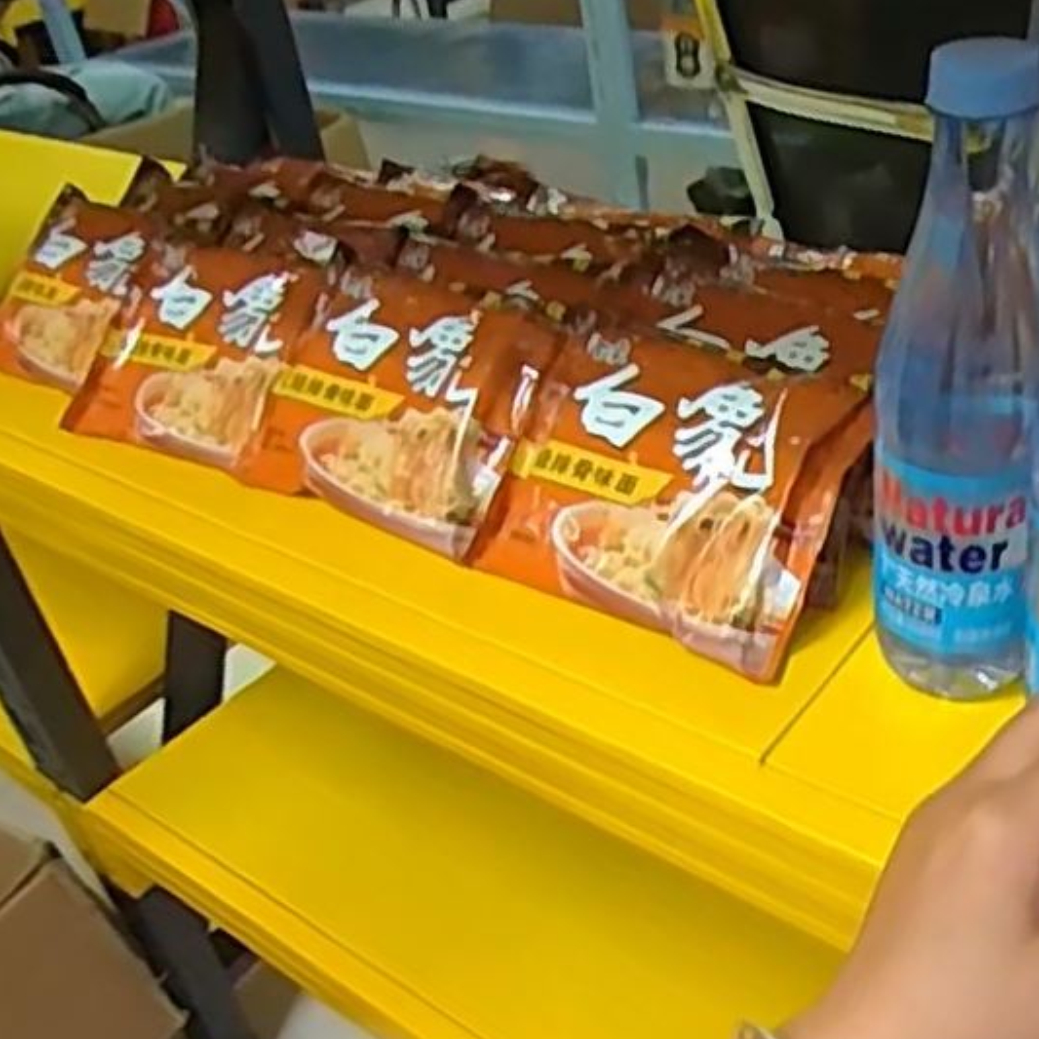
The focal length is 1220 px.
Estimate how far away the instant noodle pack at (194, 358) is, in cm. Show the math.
Opposite edges: (243, 251), (151, 450)
Actual size: about 12.7 cm
Size in the image = sqrt((243 - 151)^2 + (450 - 251)^2) = 219 px
Depth = focal length * actual size / size in the image = 1220 * 12.7 / 219 = 70.7 cm
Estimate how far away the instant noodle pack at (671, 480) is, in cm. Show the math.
Opposite edges: (526, 425), (827, 541)
Actual size: about 14.1 cm
Size in the image = sqrt((827 - 526)^2 + (541 - 425)^2) = 323 px
Depth = focal length * actual size / size in the image = 1220 * 14.1 / 323 = 53.3 cm
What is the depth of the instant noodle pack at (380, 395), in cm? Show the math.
Opposite edges: (446, 287), (359, 518)
Actual size: about 12.6 cm
Size in the image = sqrt((446 - 359)^2 + (518 - 287)^2) = 247 px
Depth = focal length * actual size / size in the image = 1220 * 12.6 / 247 = 62.2 cm
